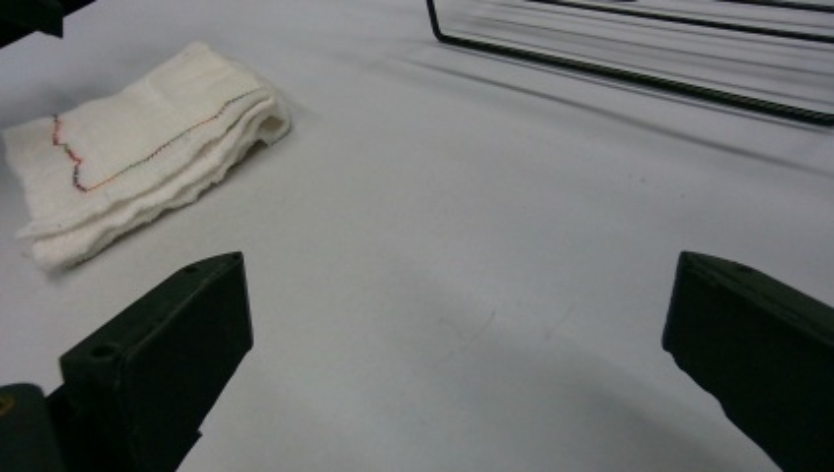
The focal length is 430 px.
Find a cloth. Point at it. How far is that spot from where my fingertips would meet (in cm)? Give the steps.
Where the fingertips would meet: pixel (450, 260), depth ≈ 11.2 cm
Cloth: pixel (115, 162), depth ≈ 23.1 cm
Forward = object depth − fingertip depth = 23.1 − 11.2 = 11.9 cm
Right of the fingertips ≈ -17.3 cm
Down from the fingertips ≈ -4.7 cm
Total distance = √(forward² + right² + down²) = √(11.9² + (-17.3)² + (-4.7)²) = 21.5 cm
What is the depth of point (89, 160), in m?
0.239
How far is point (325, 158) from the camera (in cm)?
21.7
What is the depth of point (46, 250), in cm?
20.5
